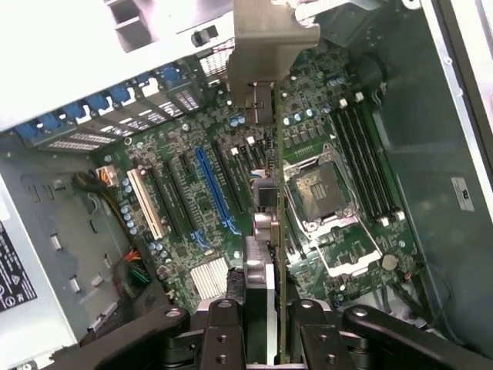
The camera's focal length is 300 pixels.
Would a 3 cm slot accommodate the CPU socket widthwise? (yes/no)
=> No
Distance of the CPU socket from the lens, in cm? No need to be exact. Leave out the unit.
=> 37
